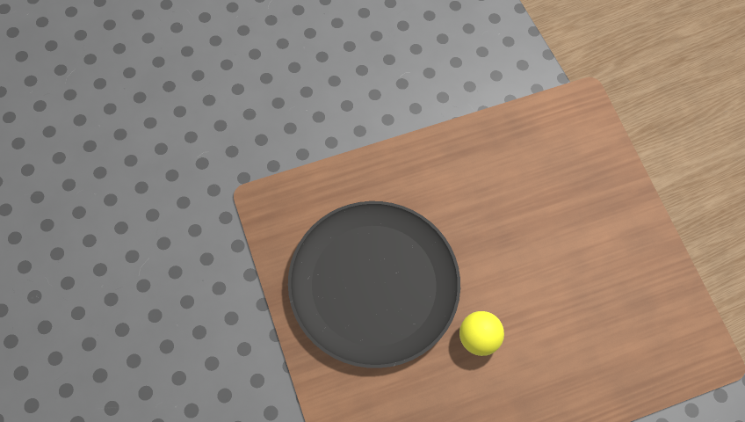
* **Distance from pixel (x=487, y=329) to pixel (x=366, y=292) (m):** 0.118
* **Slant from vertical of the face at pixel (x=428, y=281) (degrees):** 90
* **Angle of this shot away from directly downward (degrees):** 21
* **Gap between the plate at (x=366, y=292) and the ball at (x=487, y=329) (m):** 0.009
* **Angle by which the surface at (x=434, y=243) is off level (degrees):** 25
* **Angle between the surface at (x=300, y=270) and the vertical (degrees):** 65
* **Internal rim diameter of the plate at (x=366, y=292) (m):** 0.154
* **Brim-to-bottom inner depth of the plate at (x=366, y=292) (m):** 0.010
